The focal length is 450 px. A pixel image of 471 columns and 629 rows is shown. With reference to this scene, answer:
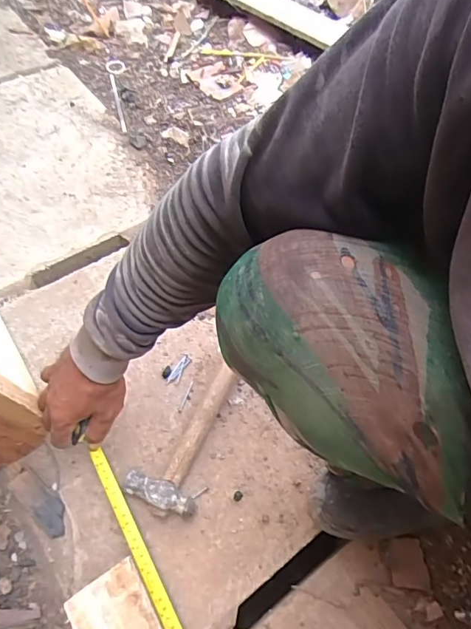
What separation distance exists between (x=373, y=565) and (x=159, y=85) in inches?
42.63

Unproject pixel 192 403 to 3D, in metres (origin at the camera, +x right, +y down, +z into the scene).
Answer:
(-0.065, 0.135, 0.682)

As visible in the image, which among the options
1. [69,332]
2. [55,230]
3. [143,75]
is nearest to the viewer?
[69,332]

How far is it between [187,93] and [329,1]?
0.61m

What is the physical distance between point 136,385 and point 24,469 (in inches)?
7.36

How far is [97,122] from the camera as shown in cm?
100.9

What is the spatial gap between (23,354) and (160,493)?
31.5 centimetres

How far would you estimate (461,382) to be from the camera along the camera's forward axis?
295 mm

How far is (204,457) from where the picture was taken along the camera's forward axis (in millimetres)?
643

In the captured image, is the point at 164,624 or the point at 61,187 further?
the point at 61,187

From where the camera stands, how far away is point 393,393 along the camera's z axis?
0.29m

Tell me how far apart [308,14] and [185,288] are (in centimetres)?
122.0

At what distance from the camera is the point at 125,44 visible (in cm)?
118.0

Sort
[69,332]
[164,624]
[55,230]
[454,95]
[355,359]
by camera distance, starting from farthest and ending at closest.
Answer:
1. [55,230]
2. [69,332]
3. [164,624]
4. [355,359]
5. [454,95]

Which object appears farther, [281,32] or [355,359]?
[281,32]

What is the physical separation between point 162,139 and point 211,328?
0.48 metres

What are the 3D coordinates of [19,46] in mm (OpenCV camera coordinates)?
(-548, -678, 1137)

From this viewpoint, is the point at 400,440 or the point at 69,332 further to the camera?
the point at 69,332

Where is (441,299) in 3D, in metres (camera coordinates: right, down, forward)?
(0.134, -0.010, 0.295)

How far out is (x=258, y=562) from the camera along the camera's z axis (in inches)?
22.82

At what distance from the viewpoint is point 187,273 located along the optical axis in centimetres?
41.2

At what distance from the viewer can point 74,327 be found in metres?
0.74

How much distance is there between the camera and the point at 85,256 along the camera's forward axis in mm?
836
